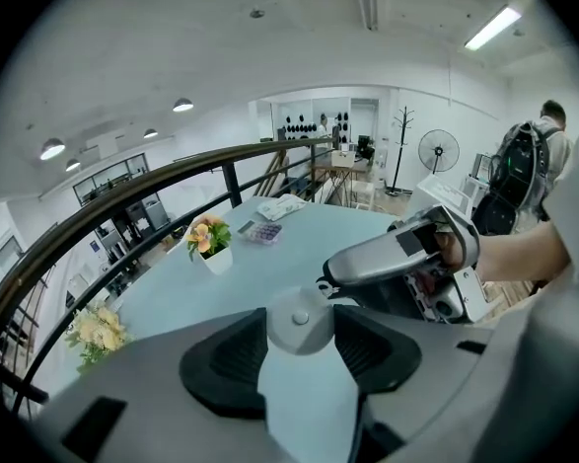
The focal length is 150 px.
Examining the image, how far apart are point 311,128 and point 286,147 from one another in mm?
3934

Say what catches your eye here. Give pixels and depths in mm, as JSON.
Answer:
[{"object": "round pale-grey plastic tape measure", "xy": [299, 320], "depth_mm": 90}]

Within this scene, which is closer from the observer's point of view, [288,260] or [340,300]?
[340,300]

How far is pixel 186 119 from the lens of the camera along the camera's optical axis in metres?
3.612

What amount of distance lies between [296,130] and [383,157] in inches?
111.79

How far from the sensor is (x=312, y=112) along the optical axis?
378.9cm

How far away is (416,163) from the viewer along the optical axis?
2181 millimetres

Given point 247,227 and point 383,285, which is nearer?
point 383,285

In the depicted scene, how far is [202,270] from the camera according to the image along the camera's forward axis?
1.212ft

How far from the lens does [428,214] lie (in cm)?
10.5

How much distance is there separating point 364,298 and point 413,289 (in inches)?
2.48

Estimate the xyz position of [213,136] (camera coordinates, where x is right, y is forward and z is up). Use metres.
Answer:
(-2.250, 3.716, 2.769)

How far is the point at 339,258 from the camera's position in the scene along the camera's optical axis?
0.105m

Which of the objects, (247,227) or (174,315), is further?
(247,227)

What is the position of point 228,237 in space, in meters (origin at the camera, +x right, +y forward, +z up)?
(-0.149, 0.352, -0.014)

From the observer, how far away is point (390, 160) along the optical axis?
2.590 m

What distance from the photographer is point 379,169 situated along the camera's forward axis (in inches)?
111.14

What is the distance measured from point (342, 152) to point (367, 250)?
160.3cm
